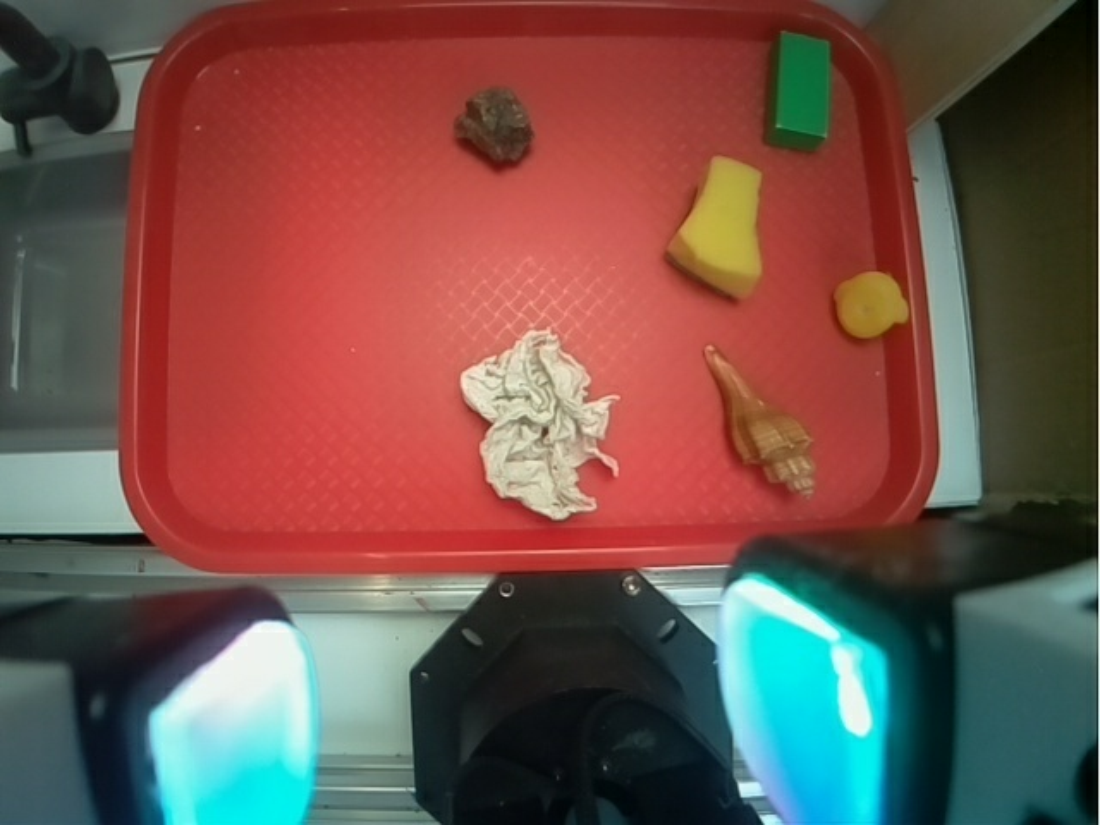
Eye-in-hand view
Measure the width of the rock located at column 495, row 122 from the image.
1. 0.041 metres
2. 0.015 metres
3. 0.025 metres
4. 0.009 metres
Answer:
1
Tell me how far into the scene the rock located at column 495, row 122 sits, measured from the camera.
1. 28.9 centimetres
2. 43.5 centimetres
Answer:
1
